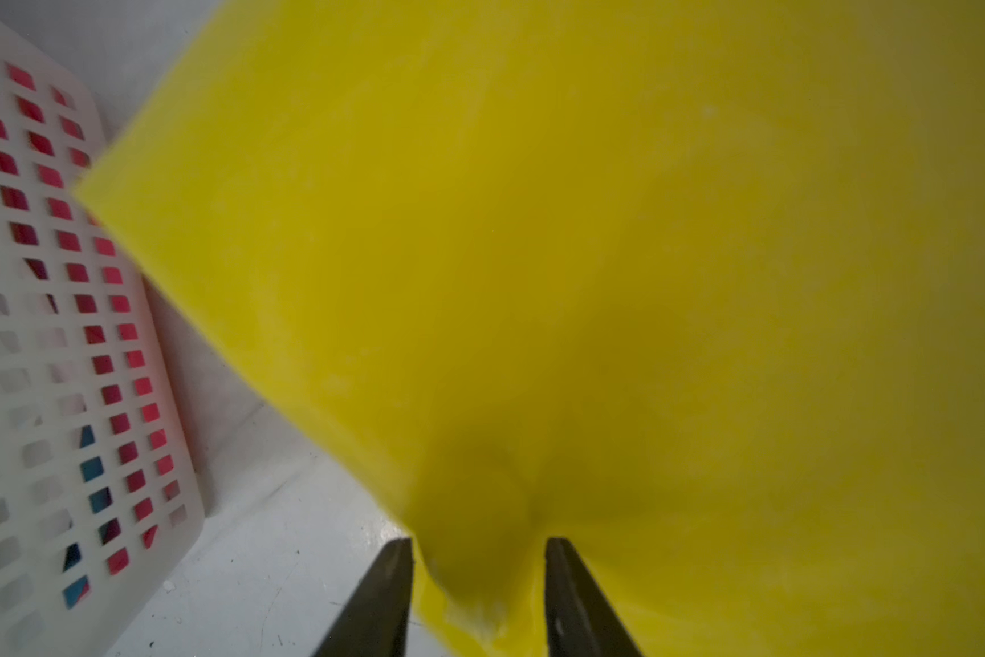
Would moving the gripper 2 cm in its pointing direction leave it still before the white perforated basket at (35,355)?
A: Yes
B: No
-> A
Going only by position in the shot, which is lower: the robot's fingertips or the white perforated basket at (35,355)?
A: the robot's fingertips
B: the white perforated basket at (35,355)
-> A
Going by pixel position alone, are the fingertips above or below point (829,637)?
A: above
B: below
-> A
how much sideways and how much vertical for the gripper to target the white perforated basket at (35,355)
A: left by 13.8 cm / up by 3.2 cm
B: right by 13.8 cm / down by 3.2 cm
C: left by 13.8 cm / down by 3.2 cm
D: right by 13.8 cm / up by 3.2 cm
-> A
